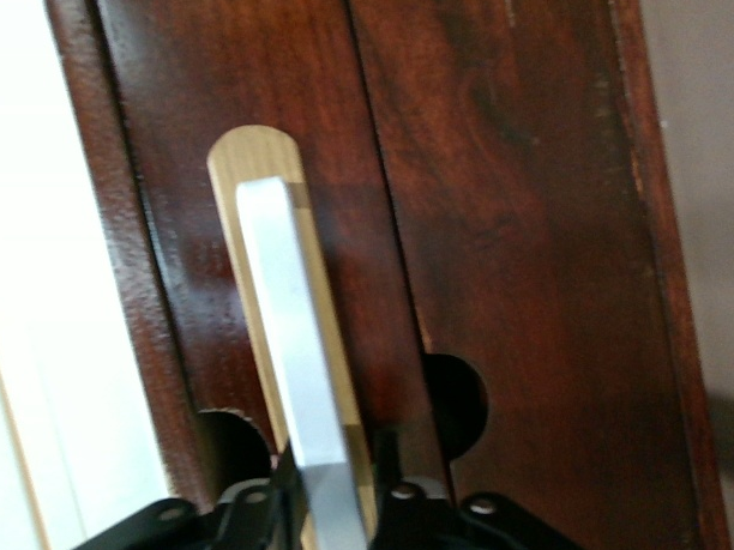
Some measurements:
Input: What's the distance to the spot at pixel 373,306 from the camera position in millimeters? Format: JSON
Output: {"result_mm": 159}
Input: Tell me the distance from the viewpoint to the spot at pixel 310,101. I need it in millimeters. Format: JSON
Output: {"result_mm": 152}
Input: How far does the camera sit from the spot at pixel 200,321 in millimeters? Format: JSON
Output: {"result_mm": 152}
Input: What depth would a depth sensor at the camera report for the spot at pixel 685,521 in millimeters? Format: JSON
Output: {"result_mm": 180}
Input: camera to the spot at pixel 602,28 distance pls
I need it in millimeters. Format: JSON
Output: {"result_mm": 164}
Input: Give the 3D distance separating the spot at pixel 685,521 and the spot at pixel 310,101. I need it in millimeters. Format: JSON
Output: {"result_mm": 213}
